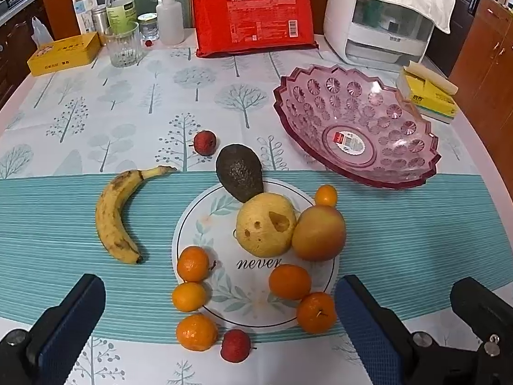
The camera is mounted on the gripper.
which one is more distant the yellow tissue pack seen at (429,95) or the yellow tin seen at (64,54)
The yellow tin
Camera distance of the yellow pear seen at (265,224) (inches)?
11.5 in
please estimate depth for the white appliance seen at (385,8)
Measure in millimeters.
444 mm
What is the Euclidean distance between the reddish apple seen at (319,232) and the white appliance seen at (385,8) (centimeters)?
55.3 cm
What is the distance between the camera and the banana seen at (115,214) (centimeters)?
33.4 cm
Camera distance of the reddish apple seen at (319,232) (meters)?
0.279 m
